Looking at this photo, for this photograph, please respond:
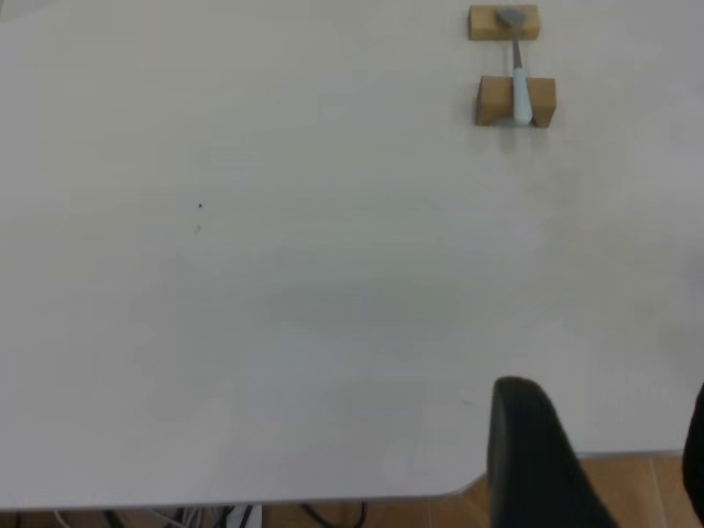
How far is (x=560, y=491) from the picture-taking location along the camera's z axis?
0.288 feet

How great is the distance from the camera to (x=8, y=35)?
25.64 inches

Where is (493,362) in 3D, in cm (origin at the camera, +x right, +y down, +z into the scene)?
(9.8, 6.6, 49.3)

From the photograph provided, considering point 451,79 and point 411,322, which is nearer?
point 411,322

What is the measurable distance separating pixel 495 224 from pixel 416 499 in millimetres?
221

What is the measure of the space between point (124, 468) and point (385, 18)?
0.453m

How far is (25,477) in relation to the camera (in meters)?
0.473

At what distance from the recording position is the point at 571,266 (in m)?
0.523

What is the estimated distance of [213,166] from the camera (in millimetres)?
577

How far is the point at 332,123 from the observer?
0.591 metres

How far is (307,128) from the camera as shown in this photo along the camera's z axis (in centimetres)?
59.0

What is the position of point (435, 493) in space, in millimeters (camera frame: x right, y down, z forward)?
(51, 150, 458)

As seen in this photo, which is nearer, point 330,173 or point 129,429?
point 129,429

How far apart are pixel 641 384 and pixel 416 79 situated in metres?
0.319

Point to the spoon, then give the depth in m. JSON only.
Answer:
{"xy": [518, 77], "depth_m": 0.557}

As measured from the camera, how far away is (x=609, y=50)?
2.008 ft

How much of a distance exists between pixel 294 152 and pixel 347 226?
0.284 ft

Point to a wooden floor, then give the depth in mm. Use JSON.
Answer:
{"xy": [638, 490], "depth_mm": 1298}

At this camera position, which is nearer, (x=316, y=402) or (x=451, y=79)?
(x=316, y=402)
